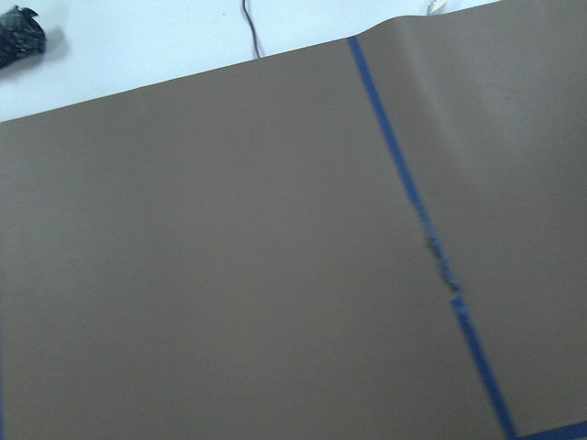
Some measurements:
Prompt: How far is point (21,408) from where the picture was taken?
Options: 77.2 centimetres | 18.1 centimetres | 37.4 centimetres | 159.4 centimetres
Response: 37.4 centimetres

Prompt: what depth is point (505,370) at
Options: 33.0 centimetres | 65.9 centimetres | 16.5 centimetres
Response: 33.0 centimetres

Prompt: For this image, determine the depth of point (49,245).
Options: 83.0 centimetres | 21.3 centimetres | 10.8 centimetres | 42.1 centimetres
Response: 42.1 centimetres

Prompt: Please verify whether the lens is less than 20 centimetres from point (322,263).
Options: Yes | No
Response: No

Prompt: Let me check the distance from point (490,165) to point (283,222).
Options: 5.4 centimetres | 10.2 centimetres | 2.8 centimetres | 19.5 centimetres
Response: 19.5 centimetres

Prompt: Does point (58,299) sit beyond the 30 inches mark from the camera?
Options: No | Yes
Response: No

